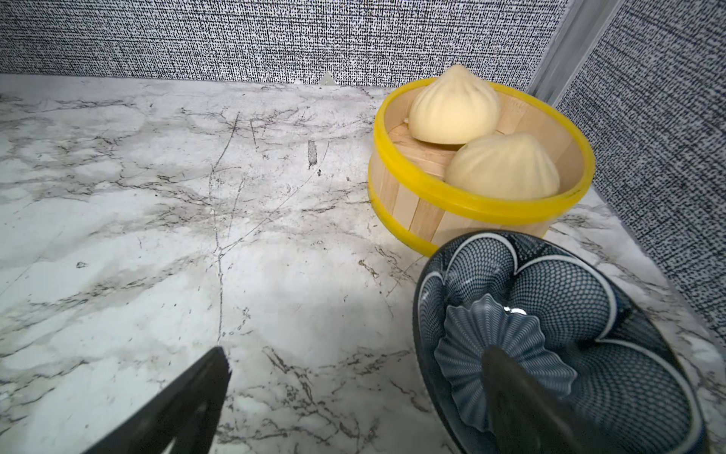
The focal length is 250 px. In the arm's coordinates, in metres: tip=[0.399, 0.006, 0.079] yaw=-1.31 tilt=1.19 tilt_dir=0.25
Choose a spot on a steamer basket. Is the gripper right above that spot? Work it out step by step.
Steamer basket: at (413, 205)
Going straight down, the gripper lands at: (351, 399)
Offset right in the picture ≈ 0.041 m
Offset up in the picture ≈ 0.102 m
Picture right, in the arm's axes = (cos(yaw), sin(yaw)) = (cos(-1.31), sin(-1.31)) = (0.258, -0.966)
Picture up, in the arm's axes = (-sin(yaw), cos(yaw)) = (0.966, 0.258)
Move = offset right · picture right + offset up · picture up = 0.041 · (0.258, -0.966) + 0.102 · (0.966, 0.258) = (0.109, -0.013) m
New position = tip + move = (0.399, 0.006) + (0.109, -0.013) = (0.508, -0.007) m
Distance to move = √(0.109² + (-0.013)²) = 0.110 m
Lined up (within 0.02 m)? 0.110 ≥ 0.02, so no
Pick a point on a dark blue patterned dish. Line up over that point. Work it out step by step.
Dark blue patterned dish: at (569, 298)
Going straight down, the gripper lands at: (351, 399)
Offset right in the picture ≈ 0.113 m
Offset up in the picture ≈ 0.036 m
Picture right, in the arm's axes = (cos(yaw), sin(yaw)) = (cos(-1.31), sin(-1.31)) = (0.258, -0.966)
Picture up, in the arm's axes = (-sin(yaw), cos(yaw)) = (0.966, 0.258)
Move = offset right · picture right + offset up · picture up = 0.113 · (0.258, -0.966) + 0.036 · (0.966, 0.258) = (0.064, -0.100) m
New position = tip + move = (0.399, 0.006) + (0.064, -0.100) = (0.463, -0.094) m
Distance to move = √(0.064² + (-0.100)²) = 0.119 m
Lined up before the move (within 0.02 m)? 0.119 ≥ 0.02, so no
